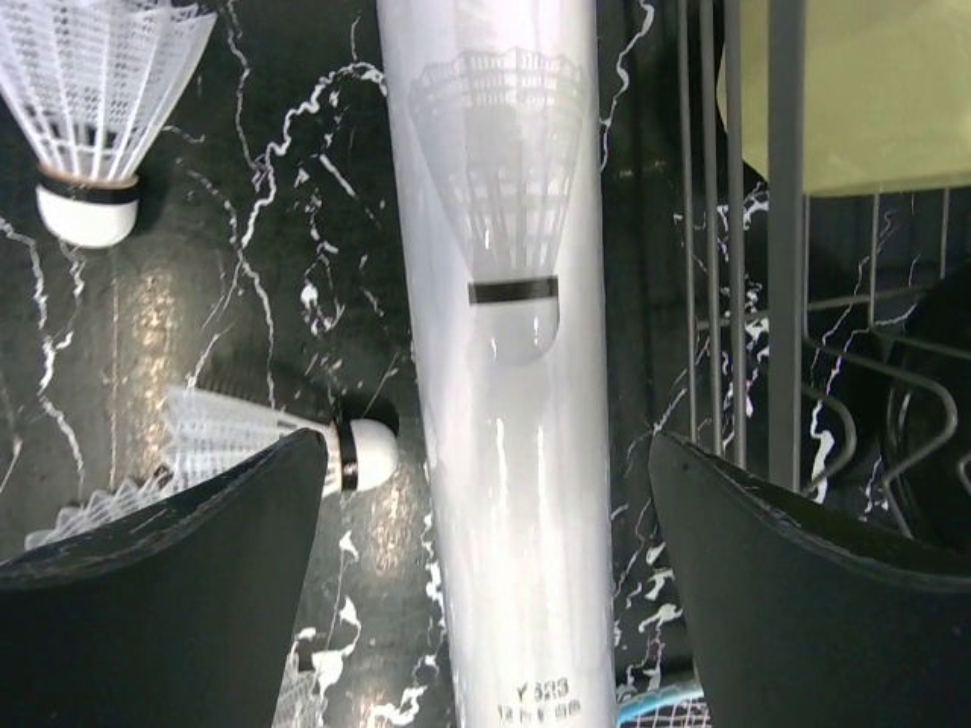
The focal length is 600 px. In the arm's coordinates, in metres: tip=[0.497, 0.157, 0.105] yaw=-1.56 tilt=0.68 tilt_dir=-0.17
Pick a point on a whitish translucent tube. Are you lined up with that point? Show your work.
Whitish translucent tube: pixel (490, 76)
Going straight down, the gripper lands at: (471, 414)
Offset right in the picture ≈ 0.006 m
Offset up in the picture ≈ 0.093 m
Picture right, in the arm's axes = (cos(yaw), sin(yaw)) = (cos(-1.56), sin(-1.56)) = (0.011, -1.000)
Picture up, in the arm's axes = (-sin(yaw), cos(yaw)) = (1.000, 0.011)
Move = offset right × picture right + offset up × picture up = 0.006 × (0.011, -1.000) + 0.093 × (1.000, 0.011) = (0.093, -0.005) m
Target = tip + move = (0.497, 0.157) + (0.093, -0.005) = (0.590, 0.152) m
Distance to move = √(0.093² + (-0.005)²) = 0.093 m
Lined up (within 0.02 m)? 0.093 ≥ 0.02, so no
